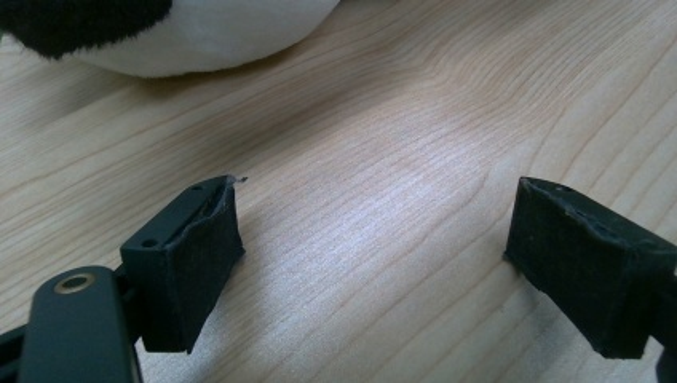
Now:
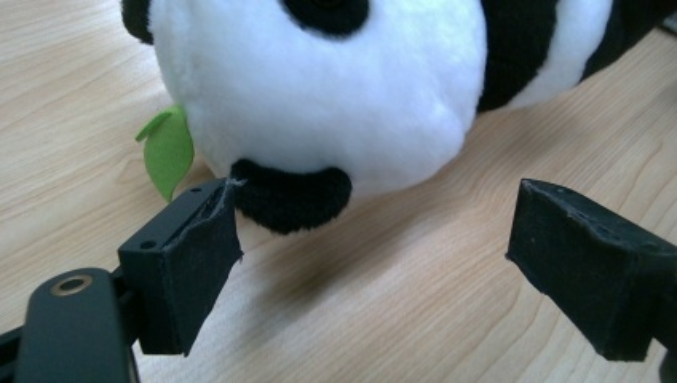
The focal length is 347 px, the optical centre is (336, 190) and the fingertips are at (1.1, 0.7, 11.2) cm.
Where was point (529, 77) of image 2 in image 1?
out of view
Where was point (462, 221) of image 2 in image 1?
[411, 95]
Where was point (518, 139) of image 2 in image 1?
[499, 0]
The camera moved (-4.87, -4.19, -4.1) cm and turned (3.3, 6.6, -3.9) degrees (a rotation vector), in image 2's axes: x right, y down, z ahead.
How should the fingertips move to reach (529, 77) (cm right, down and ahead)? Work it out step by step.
Same point in image 1: out of view, so can't triangulate
Depth by eye ≈ 13.1 cm
Right of the camera = (x - centre x) * depth / focal length = (529 - 336) * 13.1 / 347 = 7.3 cm
Down from the camera = (y - centre y) * depth / focal length = (77 - 190) * 13.1 / 347 = -4.3 cm
From the fingertips = (right, down, depth) - fingertips = (7.3, -4.3, 13.1) - (1.1, 0.7, 11.2) = (6.2, -5.0, 1.9) cm
Between the fingers? no
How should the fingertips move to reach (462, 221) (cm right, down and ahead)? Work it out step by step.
Same point in image 1: (411, 95)
Lens distortion: small
Corrected for the turn = (411, 95) rotated by (-3.3, -6.6, 3.9) degrees = (375, 122)
Disparity in y = 122 - 221 = -99 px
Pixels from centre = 122 - 190 = -68 px
Depth = (focal length * move down - pixels from centre * move ahead) / disparity = (347 * (-4.19) - (-68) * (-4.1)) / (-99) = (-1453.93 - 278.8) / (-99) = -1732.73 / (-99) = 17.5 cm
Right of the camera = (x - centre x) * depth / focal length = (462 - 336) * 17.5 / 347 = 6.4 cm
Down from the camera = (y - centre y) * depth / focal length = (221 - 190) * 17.5 / 347 = 1.6 cm
From the fingertips = (right, down, depth) - fingertips = (6.4, 1.6, 17.5) - (1.1, 0.7, 11.2) = (5.3, 0.9, 6.3) cm
Between the fingers? no
